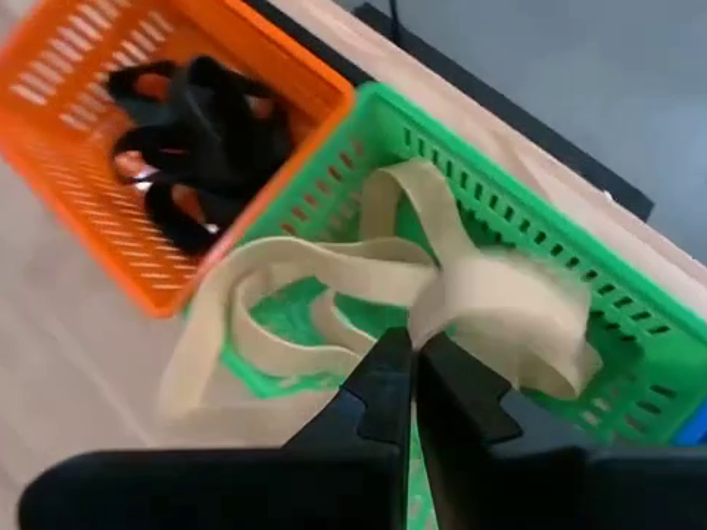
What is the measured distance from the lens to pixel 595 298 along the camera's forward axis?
17.4 cm

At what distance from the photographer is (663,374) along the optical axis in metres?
0.161

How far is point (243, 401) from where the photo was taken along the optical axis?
221mm

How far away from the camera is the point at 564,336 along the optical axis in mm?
163

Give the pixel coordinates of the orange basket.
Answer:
[67, 147]

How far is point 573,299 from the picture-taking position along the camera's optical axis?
0.172 meters

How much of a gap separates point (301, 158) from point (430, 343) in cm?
10.1

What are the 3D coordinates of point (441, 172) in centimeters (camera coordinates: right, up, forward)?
(3.4, 3.5, 18.4)

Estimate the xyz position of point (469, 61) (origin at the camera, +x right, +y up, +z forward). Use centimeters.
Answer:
(27.5, 48.5, 113.1)

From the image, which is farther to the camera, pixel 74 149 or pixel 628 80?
pixel 628 80

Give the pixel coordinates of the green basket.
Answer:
(584,339)

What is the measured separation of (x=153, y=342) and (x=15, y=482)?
0.101 m

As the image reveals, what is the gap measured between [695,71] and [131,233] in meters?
1.227

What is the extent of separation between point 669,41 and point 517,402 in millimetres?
1284

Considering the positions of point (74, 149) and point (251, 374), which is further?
point (74, 149)

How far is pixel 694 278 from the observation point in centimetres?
19.0

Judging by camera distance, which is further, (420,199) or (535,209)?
(420,199)

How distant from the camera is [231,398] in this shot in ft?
0.727

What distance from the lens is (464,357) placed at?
8.9cm
